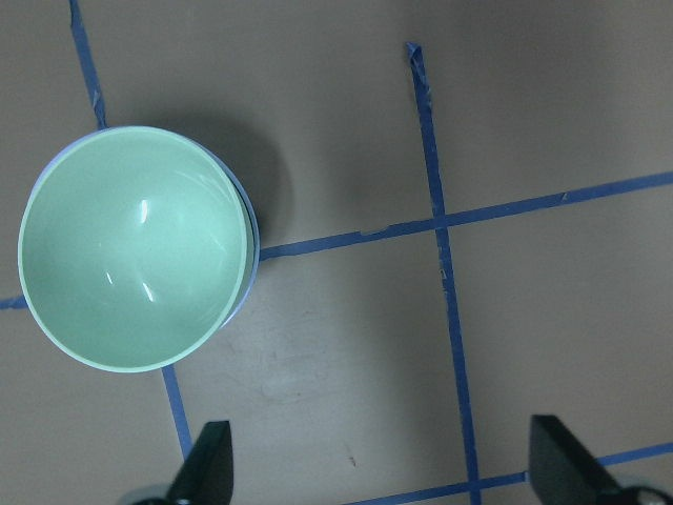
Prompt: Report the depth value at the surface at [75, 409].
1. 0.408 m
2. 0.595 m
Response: 1

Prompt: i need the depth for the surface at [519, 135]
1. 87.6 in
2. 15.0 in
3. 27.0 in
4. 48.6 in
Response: 2

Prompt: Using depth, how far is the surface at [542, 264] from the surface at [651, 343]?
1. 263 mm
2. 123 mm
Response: 2

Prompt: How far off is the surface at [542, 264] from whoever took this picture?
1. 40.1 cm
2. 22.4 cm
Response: 1

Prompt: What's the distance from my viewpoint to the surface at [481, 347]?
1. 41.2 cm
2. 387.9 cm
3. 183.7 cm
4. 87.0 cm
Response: 1

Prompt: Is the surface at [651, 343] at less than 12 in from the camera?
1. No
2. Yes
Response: 1

